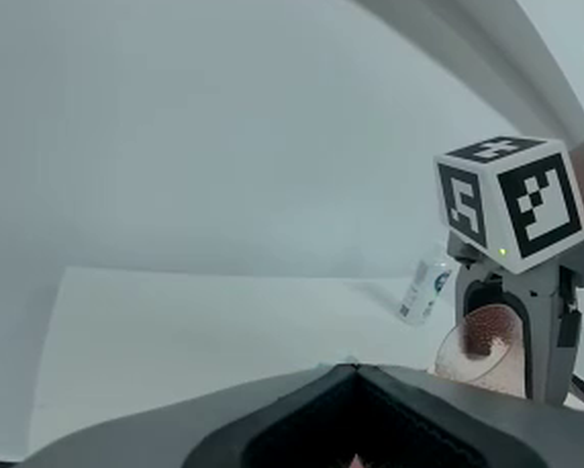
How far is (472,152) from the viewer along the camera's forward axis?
179mm

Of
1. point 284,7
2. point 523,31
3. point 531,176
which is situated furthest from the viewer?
point 523,31

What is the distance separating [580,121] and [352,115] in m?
0.999

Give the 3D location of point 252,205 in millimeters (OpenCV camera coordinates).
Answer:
(-76, -54, 588)

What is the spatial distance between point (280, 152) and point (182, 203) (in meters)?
0.198

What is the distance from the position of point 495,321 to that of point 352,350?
0.282 meters

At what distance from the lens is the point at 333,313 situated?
0.558m

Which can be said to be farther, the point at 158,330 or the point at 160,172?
the point at 160,172

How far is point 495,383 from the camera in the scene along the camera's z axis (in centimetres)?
18.5

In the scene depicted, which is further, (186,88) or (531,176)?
(186,88)

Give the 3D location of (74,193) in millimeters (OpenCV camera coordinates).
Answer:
(-351, -61, 460)

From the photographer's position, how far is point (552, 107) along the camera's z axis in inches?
32.88

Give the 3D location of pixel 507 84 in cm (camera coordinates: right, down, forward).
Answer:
(64.4, -46.1, 73.3)

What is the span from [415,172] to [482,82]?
344 mm

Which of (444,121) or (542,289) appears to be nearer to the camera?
(542,289)

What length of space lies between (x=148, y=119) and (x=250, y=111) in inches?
6.59

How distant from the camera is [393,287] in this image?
73.6cm

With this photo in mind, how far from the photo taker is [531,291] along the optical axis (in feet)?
0.562

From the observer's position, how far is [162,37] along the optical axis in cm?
41.7

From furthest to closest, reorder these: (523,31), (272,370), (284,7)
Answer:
(523,31) → (284,7) → (272,370)

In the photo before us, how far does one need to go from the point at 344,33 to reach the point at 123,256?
1.873 ft

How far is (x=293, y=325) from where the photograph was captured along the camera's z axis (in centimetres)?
49.2

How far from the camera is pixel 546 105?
0.851m
